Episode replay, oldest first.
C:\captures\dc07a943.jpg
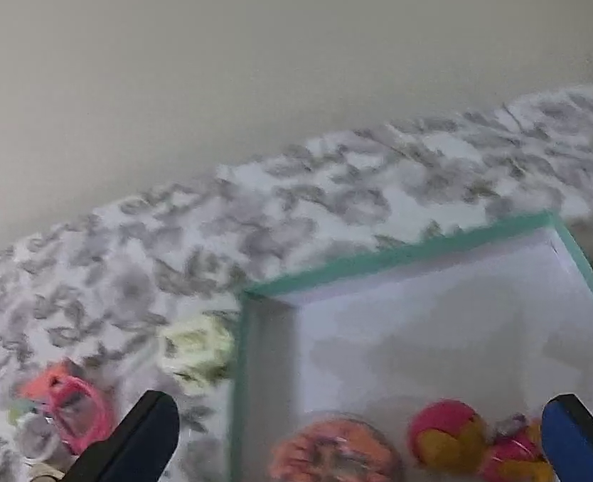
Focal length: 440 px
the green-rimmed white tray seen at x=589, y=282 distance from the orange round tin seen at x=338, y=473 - 18.8 cm
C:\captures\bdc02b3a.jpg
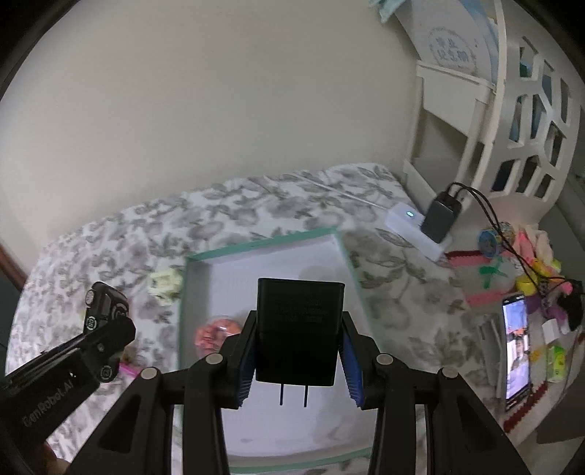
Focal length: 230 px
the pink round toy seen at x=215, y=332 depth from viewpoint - 24.5 cm
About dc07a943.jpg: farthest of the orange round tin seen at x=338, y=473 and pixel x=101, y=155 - pixel x=101, y=155
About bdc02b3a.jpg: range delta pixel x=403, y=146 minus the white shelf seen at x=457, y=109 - 21.9 cm
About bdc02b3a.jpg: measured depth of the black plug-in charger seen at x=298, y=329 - 10.0 cm
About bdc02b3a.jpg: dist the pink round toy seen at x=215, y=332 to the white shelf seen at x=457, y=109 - 52.9 cm
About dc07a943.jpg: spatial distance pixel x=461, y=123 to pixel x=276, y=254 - 24.3 cm
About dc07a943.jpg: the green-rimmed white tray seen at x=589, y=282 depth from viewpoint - 22.6 cm
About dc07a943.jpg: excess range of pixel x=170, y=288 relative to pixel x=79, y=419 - 7.7 cm
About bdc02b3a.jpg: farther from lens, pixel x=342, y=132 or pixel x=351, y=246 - pixel x=342, y=132
